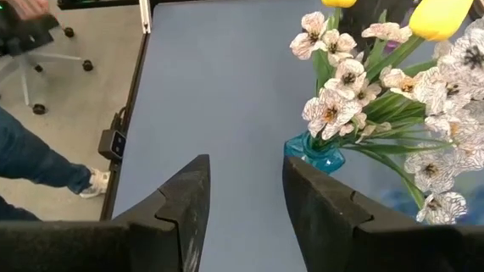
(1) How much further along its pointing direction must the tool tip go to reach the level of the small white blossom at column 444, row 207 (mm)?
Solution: Approx. 65 mm.
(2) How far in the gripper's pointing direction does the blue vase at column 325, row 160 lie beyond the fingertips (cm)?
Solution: Approx. 24.9 cm.
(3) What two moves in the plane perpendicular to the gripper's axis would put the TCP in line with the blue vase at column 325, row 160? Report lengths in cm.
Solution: Right: 13.8 cm, down: 13.2 cm.
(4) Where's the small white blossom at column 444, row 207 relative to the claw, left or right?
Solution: Right.
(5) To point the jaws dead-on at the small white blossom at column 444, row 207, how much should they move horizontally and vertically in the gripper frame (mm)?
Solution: Right: 149 mm, down: 70 mm.
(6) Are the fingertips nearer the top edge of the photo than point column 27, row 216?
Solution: Yes.
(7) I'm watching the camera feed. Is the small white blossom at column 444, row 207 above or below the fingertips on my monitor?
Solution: Below.
